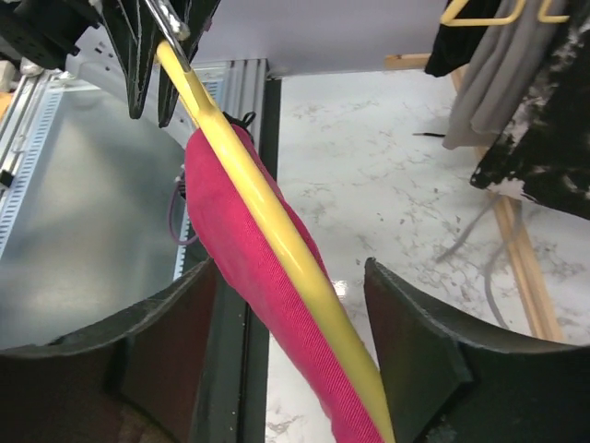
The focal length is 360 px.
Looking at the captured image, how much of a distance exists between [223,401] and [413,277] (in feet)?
1.120

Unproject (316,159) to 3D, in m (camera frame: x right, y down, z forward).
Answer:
(0.044, -0.119, 0.681)

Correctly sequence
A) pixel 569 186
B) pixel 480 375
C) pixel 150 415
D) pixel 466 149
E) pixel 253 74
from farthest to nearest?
pixel 253 74, pixel 466 149, pixel 569 186, pixel 150 415, pixel 480 375

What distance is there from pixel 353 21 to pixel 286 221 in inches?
28.36

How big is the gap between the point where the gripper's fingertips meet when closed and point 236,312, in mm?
448

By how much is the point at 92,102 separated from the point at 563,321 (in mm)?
984

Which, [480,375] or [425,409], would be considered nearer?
[480,375]

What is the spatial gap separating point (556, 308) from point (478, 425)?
0.592 m

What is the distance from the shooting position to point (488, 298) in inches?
21.36

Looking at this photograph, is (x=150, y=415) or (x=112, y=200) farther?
(x=112, y=200)

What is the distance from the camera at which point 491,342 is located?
6.9 cm

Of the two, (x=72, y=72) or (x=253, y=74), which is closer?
(x=72, y=72)

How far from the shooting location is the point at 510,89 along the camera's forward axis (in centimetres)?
36.8

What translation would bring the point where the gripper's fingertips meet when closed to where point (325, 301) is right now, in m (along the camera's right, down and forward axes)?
(0.013, 0.006, -0.026)

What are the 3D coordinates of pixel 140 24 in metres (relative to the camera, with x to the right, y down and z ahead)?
(-0.079, -0.102, 0.185)

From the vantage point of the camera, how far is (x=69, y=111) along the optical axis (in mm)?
800

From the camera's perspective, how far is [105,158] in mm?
733

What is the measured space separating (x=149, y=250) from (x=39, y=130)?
42.1 cm

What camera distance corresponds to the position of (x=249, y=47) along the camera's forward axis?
2.554ft

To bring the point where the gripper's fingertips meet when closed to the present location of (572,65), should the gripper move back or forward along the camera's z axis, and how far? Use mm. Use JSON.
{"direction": "forward", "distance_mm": 149}

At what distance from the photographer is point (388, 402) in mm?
115

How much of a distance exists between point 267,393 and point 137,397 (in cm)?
49.3

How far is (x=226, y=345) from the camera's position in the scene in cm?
55.1

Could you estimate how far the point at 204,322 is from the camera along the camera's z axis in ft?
0.431

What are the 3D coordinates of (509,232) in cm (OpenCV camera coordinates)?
(34.0, 1.5, 56.3)

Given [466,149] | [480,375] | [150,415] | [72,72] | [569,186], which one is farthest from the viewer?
[466,149]

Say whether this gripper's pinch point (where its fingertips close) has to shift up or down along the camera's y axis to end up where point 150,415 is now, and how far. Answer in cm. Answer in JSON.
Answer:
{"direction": "down", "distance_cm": 2.4}
